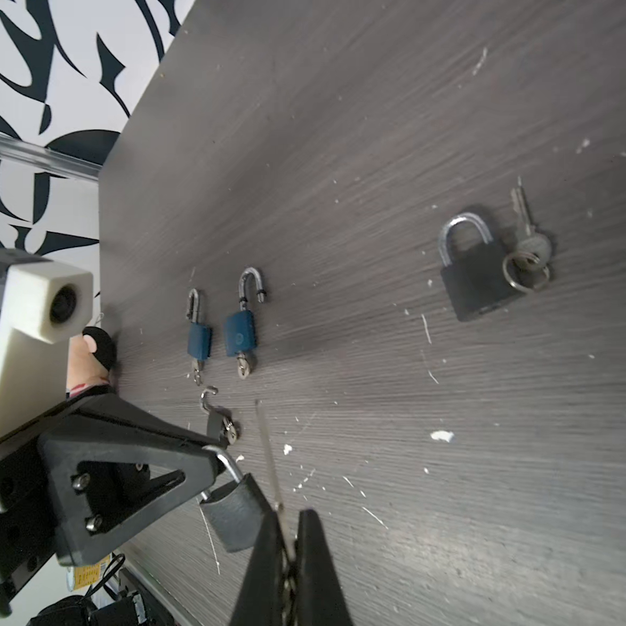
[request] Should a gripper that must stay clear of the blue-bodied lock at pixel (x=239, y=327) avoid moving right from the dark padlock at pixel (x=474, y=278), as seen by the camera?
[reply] No
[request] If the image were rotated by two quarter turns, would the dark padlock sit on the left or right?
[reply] Left
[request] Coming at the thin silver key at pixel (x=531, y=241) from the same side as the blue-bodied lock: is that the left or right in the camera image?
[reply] Left
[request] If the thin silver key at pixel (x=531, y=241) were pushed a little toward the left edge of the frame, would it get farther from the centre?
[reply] No
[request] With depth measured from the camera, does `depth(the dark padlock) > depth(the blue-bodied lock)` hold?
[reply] No
